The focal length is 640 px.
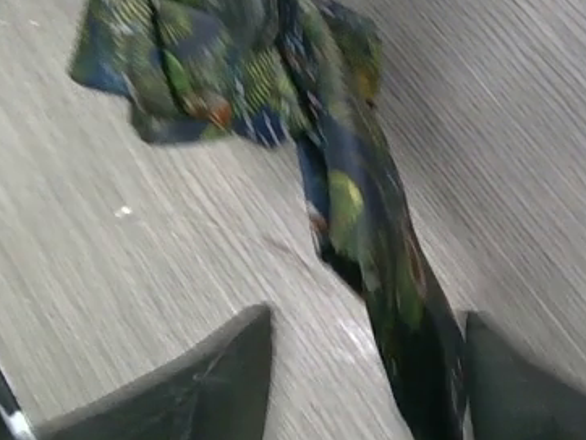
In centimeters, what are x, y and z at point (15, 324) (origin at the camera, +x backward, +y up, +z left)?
(-31.5, -5.0, 13.0)

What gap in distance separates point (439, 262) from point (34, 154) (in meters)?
0.20

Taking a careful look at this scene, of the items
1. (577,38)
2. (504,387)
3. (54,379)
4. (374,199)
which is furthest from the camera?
(54,379)

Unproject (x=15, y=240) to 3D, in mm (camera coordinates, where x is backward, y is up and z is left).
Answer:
(-322, -10, 132)

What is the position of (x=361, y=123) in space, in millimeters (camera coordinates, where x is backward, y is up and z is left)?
(-162, 24, -18)

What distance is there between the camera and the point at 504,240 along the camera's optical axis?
237mm

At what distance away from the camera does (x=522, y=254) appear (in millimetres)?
234

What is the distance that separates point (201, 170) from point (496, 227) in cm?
13.1

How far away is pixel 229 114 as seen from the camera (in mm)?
182

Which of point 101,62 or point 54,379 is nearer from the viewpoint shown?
point 101,62

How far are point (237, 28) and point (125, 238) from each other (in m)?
0.16

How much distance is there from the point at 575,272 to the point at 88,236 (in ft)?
0.71

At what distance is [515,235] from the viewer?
0.23m

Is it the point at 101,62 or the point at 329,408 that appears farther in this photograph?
the point at 329,408

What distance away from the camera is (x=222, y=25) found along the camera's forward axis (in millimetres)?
169

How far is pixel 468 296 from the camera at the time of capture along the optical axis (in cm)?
23.9

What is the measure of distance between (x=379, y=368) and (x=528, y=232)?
0.08 metres

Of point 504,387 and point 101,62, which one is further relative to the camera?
point 101,62

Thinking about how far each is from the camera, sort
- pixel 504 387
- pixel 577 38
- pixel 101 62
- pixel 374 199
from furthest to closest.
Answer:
pixel 577 38, pixel 101 62, pixel 374 199, pixel 504 387

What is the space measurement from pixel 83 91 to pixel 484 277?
0.21 meters

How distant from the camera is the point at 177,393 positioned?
0.09m

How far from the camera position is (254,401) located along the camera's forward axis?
122 millimetres

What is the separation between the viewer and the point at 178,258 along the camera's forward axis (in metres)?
0.29
